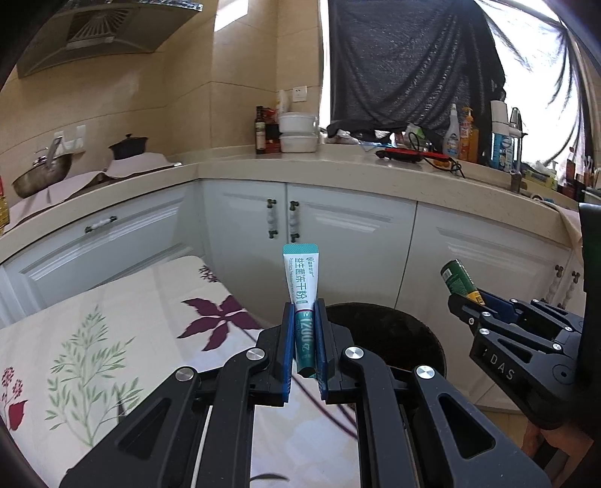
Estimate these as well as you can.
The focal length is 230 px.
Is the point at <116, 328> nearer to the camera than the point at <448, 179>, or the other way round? The point at <116, 328>.
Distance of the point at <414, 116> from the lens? The depth is 32.8 in.
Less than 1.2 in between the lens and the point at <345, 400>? no
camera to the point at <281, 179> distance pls The point at <281, 179> sits about 22.8 in away.
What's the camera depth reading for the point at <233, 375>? Looks like 2.5 in.
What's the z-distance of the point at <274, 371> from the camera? The camera is 2.8 in from the point at <274, 371>.
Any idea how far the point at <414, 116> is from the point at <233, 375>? Straight line: 44.8 in.
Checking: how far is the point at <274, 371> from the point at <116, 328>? Approximately 13.1 in.
